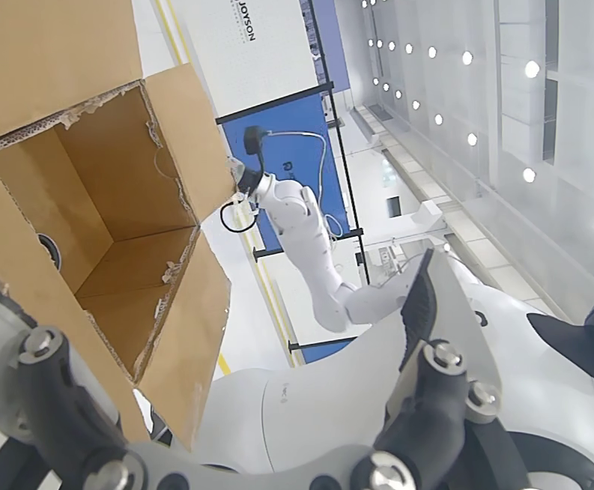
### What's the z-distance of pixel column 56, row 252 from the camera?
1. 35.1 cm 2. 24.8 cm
1

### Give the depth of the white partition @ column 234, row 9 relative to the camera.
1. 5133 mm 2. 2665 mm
2

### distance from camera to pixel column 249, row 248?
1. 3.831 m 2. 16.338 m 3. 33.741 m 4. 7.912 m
1

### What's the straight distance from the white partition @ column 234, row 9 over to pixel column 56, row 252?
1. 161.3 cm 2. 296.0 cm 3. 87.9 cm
2

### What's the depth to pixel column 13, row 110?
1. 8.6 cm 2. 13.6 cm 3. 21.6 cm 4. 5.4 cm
3

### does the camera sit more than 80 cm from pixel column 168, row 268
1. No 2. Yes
1

